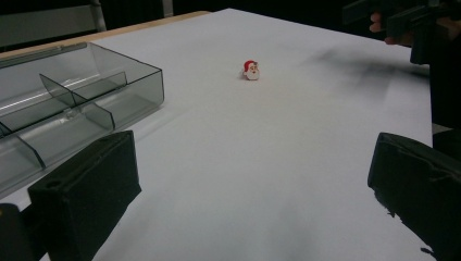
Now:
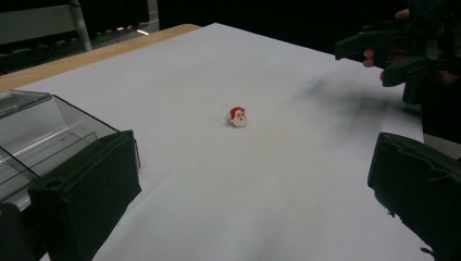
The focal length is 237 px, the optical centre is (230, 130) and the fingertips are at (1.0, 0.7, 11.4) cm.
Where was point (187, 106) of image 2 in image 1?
[204, 64]
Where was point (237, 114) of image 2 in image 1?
[250, 68]
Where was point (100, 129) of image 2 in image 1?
[131, 68]
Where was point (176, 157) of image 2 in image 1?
[195, 98]
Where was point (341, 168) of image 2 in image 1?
[349, 113]
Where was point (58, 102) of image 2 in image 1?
[93, 49]
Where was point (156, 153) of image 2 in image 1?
[177, 95]
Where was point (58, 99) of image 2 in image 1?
[94, 46]
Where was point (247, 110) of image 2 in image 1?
[259, 64]
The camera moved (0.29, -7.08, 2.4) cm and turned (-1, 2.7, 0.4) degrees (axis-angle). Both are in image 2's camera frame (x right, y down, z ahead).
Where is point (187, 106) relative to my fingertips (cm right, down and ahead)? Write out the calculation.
Match in image 1: (204, 64)
Lens distortion: small
Corrected for the turn = (204, 64) rotated by (1, -2.7, -0.4) degrees = (192, 59)
Shift in y = 59 - 106 = -47 px
Pixels from centre = 59 - 130 = -71 px
Depth = (focal length * move down - pixels from centre * move ahead) / shift = (237 * (-7.08) - (-71) * 2.4) / (-47) = (-1677.96 - (-170.4)) / (-47) = -1507.56 / (-47) = 32.1 cm
Right of the camera: about -5.8 cm
Down from the camera: about -3.4 cm
From the fingertips = (right, down, depth) - fingertips = (-5.8, -3.4, 32.1) - (1.0, 0.7, 11.4) = (-6.8, -4.1, 20.7) cm
Would the fingertips close on that exact spot? no
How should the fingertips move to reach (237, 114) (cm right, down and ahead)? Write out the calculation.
Match in image 1: (250, 68)
Lens distortion: small
Corrected for the turn = (250, 68) rotated by (1, -2.7, -0.4) degrees = (238, 64)
Shift in y = 64 - 114 = -50 px
Pixels from centre = 64 - 130 = -66 px
Depth = (focal length * move down - pixels from centre * move ahead) / shift = (237 * (-7.08) - (-66) * 2.4) / (-50) = (-1677.96 - (-158.4)) / (-50) = -1519.56 / (-50) = 30.4 cm
Right of the camera = (x - centre x) * depth / focal length = (237 - 230) * 30.4 / 237 = 0.9 cm
Down from the camera = (y - centre y) * depth / focal length = (114 - 130) * 30.4 / 237 = -2.1 cm
From the fingertips = (right, down, depth) - fingertips = (0.9, -2.1, 30.4) - (1.0, 0.7, 11.4) = (-0.1, -2.8, 19.0) cm
Would the fingertips close on that exact spot? no
